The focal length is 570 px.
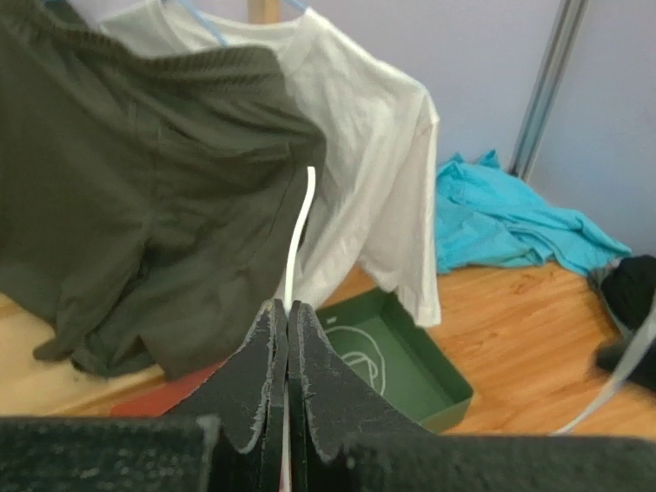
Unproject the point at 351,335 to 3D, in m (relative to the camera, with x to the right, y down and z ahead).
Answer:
(0.031, 0.126, 0.800)

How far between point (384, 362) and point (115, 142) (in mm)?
443

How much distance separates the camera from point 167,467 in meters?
0.031

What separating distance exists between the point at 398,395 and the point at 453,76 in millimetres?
521

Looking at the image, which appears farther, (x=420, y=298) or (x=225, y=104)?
(x=420, y=298)

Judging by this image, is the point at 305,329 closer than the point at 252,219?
Yes

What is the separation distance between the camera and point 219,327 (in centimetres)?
60.1

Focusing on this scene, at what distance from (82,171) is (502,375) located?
58.9cm

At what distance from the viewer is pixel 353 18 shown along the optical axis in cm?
77.9

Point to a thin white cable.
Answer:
(297, 236)

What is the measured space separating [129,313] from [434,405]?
15.88 inches

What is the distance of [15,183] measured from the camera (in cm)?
65.8

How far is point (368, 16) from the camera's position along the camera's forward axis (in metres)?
0.788

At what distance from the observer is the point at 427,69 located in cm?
90.0

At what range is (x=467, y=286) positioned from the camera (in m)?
0.884

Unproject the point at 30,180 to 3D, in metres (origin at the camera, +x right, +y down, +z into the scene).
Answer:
(-0.358, -0.079, 0.653)

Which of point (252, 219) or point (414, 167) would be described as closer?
point (414, 167)

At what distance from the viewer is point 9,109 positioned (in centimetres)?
60.3
